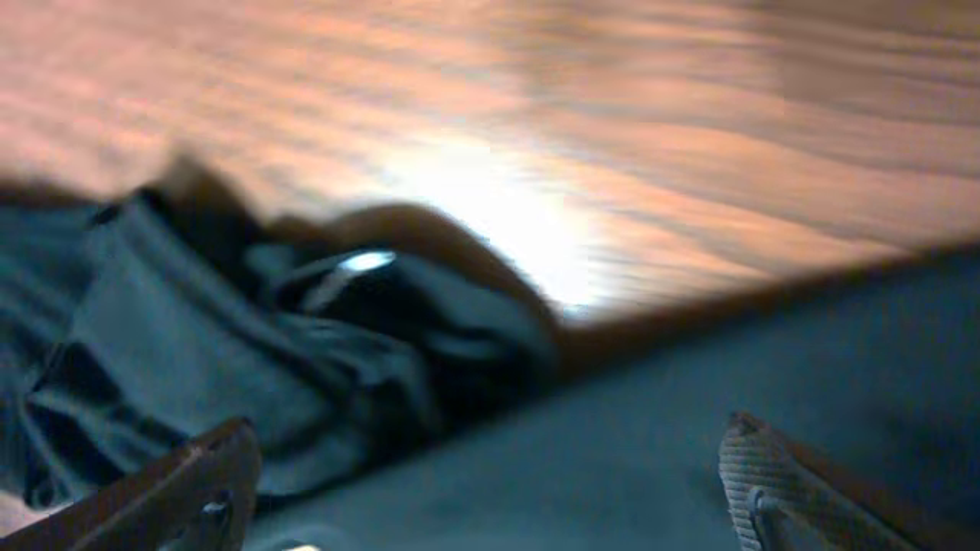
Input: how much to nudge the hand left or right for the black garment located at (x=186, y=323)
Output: Left 138 millimetres.
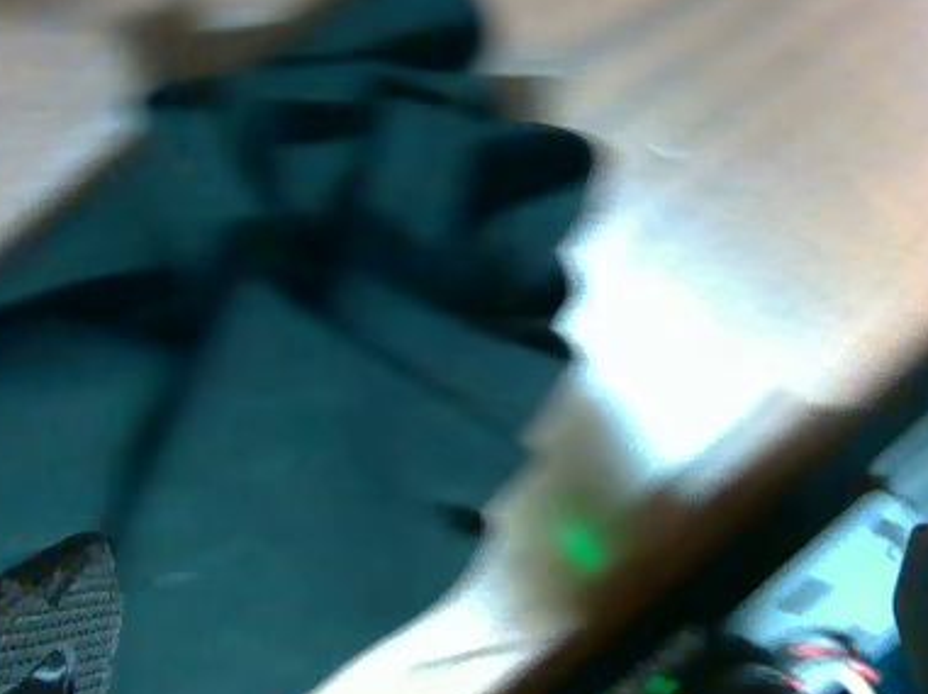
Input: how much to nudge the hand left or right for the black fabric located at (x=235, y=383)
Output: Left 64 millimetres.
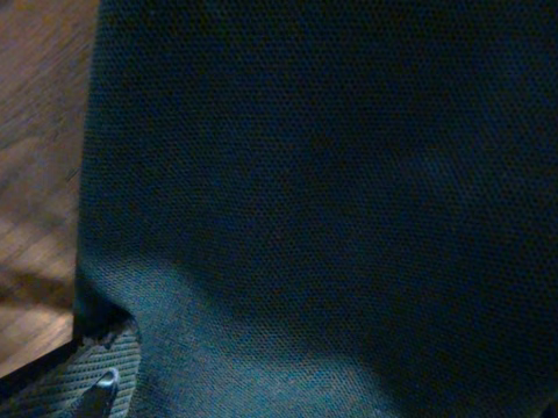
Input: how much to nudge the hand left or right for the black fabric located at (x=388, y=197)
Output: Right 14 millimetres.
